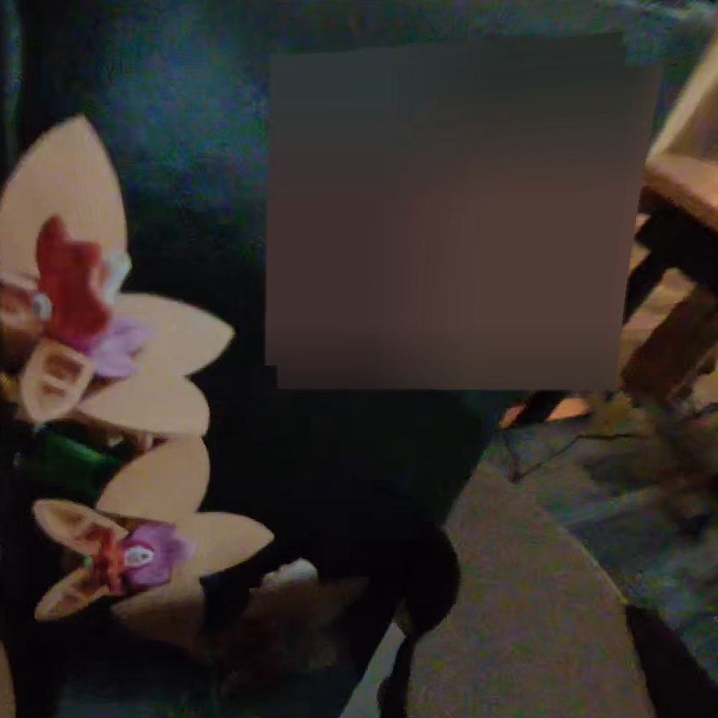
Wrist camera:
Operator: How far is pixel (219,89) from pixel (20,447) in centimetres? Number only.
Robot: 3.9
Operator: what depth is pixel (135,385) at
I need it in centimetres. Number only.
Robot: 7.0
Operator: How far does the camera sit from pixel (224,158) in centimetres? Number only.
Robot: 6.4
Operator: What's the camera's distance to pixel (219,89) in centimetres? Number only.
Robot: 6.1
